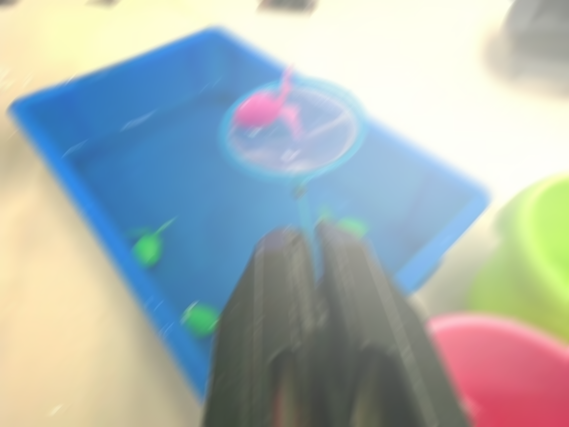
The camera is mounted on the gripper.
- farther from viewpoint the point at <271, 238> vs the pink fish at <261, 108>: pink fish at <261, 108>
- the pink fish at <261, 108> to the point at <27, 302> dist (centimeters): 22.6
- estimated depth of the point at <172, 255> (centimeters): 25.9
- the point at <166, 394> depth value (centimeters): 21.3
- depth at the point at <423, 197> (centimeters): 24.3
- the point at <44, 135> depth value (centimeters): 26.6
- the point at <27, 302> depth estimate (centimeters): 25.3
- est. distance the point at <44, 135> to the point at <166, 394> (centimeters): 21.2
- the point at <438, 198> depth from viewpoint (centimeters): 23.5
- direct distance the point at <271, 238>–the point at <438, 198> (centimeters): 19.1
